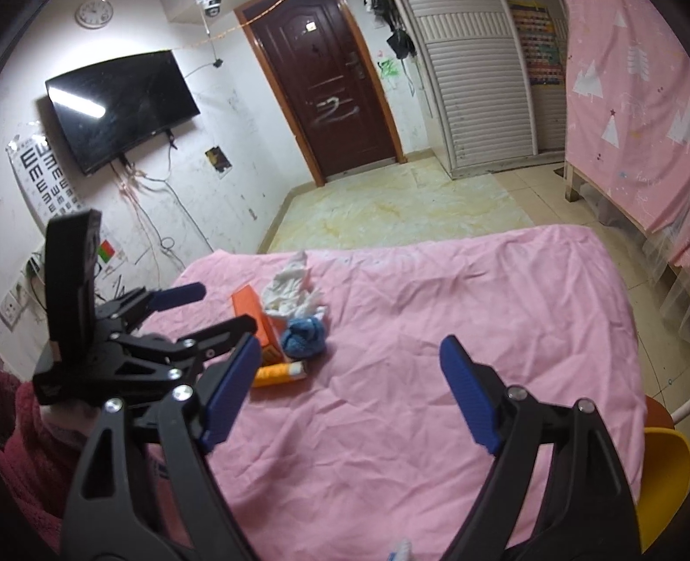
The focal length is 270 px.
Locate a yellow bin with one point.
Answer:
(666, 477)

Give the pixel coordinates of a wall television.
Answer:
(123,106)

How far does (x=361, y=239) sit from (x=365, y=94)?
138.5 cm

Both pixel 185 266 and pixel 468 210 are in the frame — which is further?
pixel 468 210

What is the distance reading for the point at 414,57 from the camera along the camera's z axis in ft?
4.250

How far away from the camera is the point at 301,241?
6.294 feet

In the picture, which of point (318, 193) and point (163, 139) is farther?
point (318, 193)

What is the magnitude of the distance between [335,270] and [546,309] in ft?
0.628

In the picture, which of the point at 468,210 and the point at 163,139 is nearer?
the point at 163,139

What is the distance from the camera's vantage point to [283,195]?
2.458m

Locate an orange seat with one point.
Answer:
(657, 413)

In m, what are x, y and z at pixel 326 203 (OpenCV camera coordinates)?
(-0.161, -0.650, 2.222)

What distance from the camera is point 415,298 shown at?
20.5 centimetres

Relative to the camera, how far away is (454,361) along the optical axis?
9.9cm

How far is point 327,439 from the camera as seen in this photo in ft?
0.496

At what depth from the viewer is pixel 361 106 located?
2.012 m

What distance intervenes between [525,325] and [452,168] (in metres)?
1.935

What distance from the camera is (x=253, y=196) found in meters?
1.955

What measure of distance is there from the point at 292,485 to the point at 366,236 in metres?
1.609

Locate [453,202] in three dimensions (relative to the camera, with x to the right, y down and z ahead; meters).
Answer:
(0.705, -0.507, 1.601)
